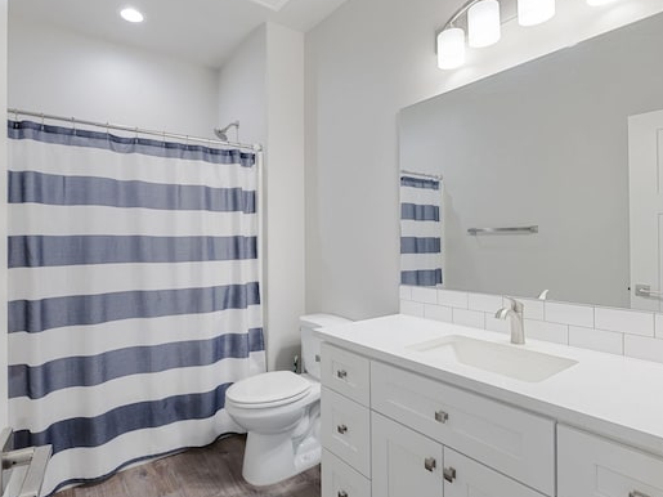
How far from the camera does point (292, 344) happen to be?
2624mm

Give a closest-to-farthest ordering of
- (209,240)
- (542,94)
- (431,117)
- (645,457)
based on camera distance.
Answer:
(645,457)
(542,94)
(431,117)
(209,240)

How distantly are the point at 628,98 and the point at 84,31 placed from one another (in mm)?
3089

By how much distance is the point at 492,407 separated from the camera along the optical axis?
1024 mm

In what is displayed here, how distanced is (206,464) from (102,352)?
85 centimetres

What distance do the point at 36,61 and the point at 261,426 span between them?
2683 mm

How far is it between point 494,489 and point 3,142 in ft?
4.34

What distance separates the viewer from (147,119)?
2871mm

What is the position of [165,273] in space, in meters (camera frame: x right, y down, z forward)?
(-0.96, 0.15, 2.17)

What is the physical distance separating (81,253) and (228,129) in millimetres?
1491

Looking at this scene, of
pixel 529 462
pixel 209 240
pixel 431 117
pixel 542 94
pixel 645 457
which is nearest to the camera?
pixel 645 457

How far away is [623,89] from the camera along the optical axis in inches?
50.5

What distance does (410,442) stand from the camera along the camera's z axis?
1.23 metres

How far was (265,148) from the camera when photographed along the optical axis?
2515 millimetres

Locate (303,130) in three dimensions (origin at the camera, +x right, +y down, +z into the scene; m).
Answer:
(-0.20, -0.81, 2.65)

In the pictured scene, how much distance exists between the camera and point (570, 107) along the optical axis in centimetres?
140

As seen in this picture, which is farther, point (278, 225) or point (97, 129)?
point (278, 225)

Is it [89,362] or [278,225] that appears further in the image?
[278,225]

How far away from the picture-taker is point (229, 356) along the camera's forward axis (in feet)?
7.84

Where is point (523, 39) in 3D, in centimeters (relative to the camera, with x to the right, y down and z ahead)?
(72, -79, 150)

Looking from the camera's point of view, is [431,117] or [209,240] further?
[209,240]

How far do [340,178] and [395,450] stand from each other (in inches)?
60.2

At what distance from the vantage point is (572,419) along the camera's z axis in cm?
87
